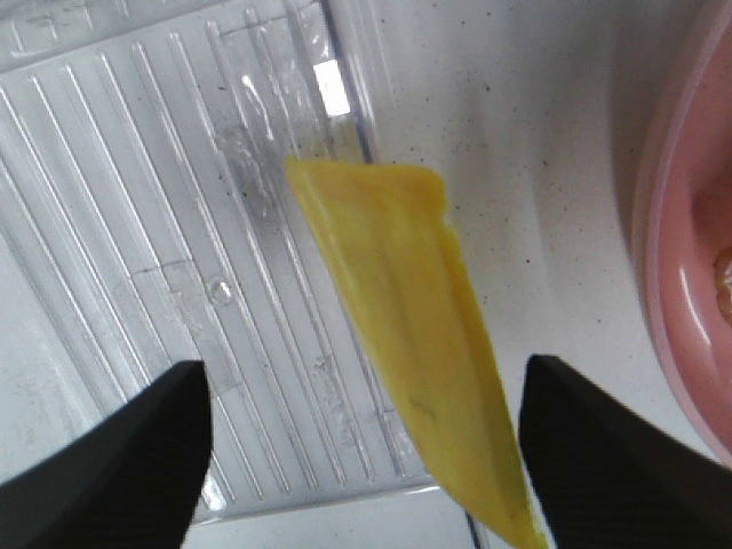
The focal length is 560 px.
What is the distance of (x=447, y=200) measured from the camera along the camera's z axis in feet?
0.549

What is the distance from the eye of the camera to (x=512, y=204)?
16.7 centimetres

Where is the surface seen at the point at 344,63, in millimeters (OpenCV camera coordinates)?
(-5, -50, 154)

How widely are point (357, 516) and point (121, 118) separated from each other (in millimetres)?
164

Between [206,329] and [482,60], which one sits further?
[206,329]

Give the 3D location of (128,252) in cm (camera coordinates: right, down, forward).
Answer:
(-7.5, 0.1, 18.0)

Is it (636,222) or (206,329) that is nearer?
(636,222)

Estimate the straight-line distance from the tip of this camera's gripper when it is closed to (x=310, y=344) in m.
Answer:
0.070

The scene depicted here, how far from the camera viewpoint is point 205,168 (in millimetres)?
168

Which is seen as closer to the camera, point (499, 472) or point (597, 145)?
point (499, 472)

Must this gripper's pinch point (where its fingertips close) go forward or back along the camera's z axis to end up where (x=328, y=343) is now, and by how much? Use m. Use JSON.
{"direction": "forward", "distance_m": 0.067}

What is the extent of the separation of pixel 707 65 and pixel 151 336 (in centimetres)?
18.1

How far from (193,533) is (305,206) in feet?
0.489

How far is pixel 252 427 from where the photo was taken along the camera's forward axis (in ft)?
0.664

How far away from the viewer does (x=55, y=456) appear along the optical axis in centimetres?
8.1

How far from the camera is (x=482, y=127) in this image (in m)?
0.159

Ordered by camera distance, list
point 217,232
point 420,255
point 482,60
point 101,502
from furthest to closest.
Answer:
1. point 217,232
2. point 482,60
3. point 420,255
4. point 101,502

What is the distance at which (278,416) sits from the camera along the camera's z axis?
200 millimetres

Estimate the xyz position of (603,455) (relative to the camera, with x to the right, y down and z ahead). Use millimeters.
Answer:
(36, 31, 86)

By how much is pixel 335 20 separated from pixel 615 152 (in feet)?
0.280

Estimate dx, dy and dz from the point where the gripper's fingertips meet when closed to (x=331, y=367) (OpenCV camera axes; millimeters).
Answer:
(-11, 8, 70)

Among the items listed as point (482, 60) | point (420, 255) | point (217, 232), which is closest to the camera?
point (420, 255)

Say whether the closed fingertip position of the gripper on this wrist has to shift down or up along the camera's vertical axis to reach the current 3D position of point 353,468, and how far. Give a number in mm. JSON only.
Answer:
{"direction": "down", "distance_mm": 48}

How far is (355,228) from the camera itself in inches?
4.63

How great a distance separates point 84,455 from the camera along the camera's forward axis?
3.18 inches

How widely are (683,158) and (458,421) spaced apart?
0.294 feet

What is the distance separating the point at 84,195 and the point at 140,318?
0.044 m
